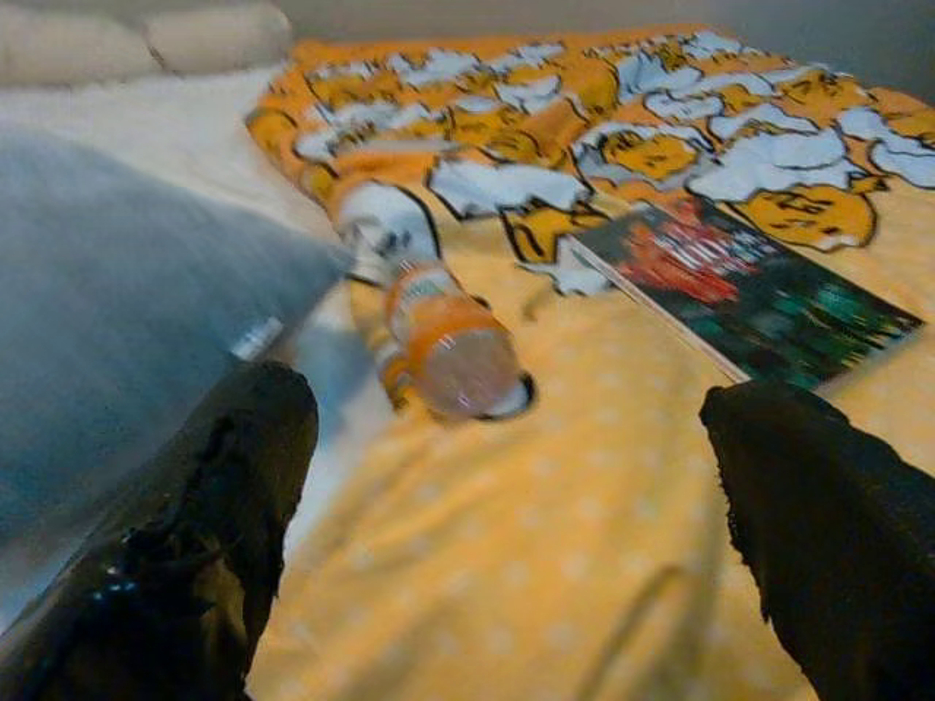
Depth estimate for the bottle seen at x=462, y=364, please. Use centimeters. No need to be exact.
~31 cm.

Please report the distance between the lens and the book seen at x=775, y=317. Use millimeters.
~397 mm.

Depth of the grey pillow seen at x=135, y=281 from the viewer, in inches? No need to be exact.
~12 in.

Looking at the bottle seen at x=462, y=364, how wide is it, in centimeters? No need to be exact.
~5 cm.

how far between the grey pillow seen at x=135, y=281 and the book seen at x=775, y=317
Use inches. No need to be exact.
~15 in.

